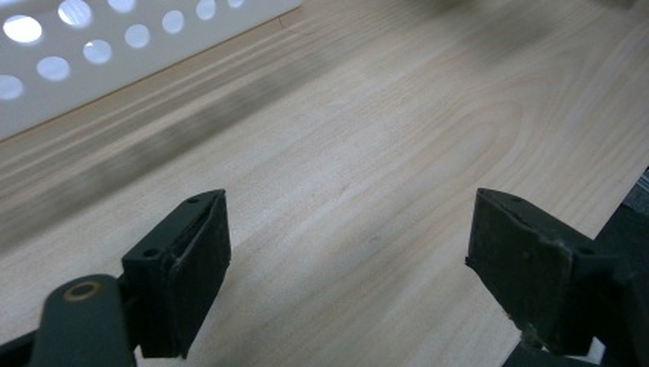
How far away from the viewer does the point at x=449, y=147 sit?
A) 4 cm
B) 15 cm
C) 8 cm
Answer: B)
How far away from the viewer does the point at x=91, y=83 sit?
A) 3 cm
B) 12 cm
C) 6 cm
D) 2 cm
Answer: B)
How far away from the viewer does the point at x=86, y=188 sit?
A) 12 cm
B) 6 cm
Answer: A)
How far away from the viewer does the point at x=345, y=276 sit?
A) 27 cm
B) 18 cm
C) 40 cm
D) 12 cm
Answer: D)
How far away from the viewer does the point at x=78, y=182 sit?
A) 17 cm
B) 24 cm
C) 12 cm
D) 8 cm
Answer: C)
